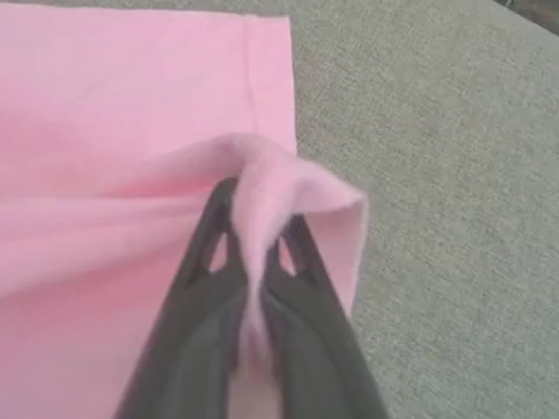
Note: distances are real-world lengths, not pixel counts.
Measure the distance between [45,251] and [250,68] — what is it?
0.11 meters

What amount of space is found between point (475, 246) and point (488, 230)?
0.40 inches

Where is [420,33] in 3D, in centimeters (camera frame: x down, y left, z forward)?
(-8.3, -6.6, 27.9)

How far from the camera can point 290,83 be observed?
242mm

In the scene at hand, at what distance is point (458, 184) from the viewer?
0.811 ft

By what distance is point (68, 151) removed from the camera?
201mm

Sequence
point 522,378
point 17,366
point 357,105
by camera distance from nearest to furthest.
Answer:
point 17,366 < point 522,378 < point 357,105

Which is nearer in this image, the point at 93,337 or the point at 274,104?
the point at 93,337

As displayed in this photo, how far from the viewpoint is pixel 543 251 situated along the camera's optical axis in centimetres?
24.4

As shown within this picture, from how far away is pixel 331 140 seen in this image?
0.24 metres

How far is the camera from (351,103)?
0.822 feet

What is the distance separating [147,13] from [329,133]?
90 millimetres

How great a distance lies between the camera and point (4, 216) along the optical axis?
0.600 feet

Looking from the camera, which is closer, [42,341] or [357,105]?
[42,341]

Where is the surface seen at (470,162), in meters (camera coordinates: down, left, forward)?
(-0.020, -0.079, 0.253)

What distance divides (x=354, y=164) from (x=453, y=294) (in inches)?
2.33

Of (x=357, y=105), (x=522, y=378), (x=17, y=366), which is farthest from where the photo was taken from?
(x=357, y=105)

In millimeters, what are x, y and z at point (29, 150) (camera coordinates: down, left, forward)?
(-20, 85, 197)

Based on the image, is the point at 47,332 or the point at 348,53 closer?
the point at 47,332

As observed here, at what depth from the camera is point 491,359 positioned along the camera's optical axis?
0.729 feet

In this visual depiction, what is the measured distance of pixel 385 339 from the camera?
0.21 m

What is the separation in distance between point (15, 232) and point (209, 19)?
121 millimetres

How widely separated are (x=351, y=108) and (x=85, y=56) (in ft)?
0.36
